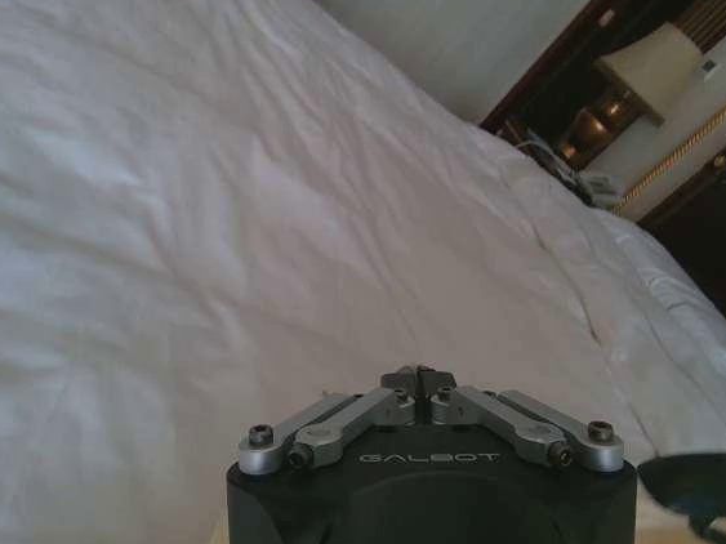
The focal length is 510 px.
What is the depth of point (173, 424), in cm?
33.9
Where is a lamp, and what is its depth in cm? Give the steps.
Position in the image: (651, 70)
Edges: (630, 90), (683, 35)
Size in the image = √((683 − 630)² + (90 − 35)²) = 76 px
Actual size ≈ 31.7 cm
Distance = focal length × actual size ÷ size in the image = 510 × 31.7 ÷ 76 = 212.7 cm
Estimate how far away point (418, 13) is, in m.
3.277
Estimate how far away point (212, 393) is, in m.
0.375
